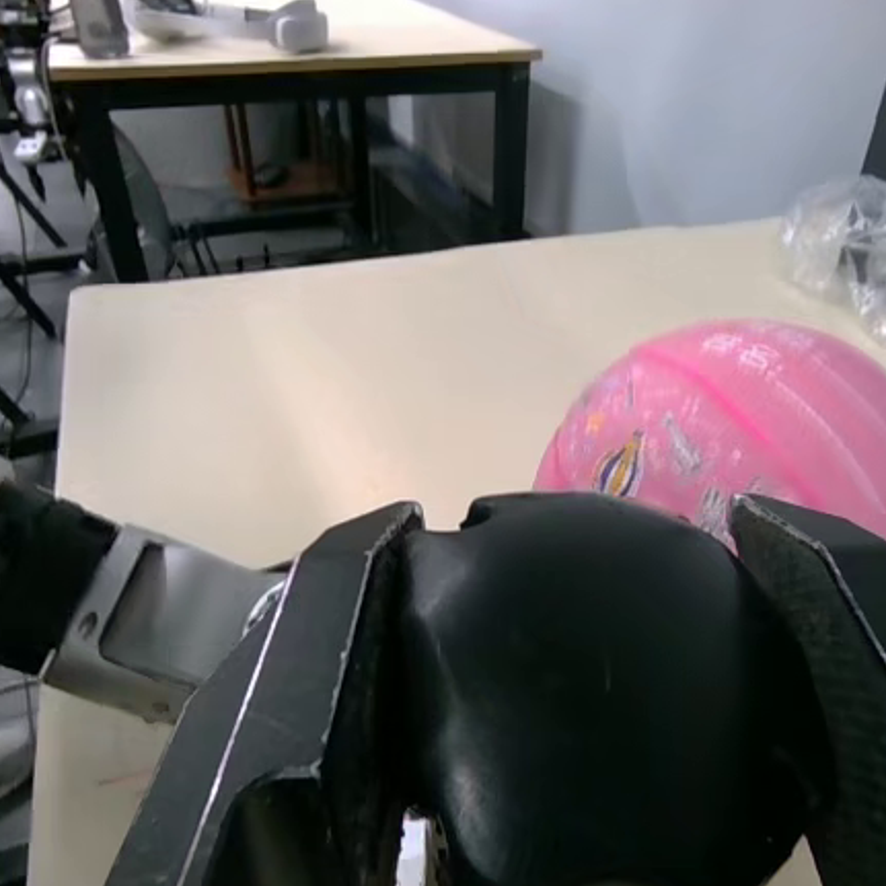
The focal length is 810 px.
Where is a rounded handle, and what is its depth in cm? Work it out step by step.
Pixel: (580, 728)
Edges: (408, 726), (816, 707)
Span in pixels = √((816 − 408)² + (726 − 707)²) = 408 px
Real span ≈ 3.7 cm
Distance from the camera = focal length × real span ÷ span in pixels = 810 × 3.7 ÷ 408 = 7.3 cm
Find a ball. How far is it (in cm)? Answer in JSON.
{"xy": [773, 451], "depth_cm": 26.3}
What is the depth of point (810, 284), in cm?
72.3
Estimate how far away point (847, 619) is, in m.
0.07
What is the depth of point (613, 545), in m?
0.08
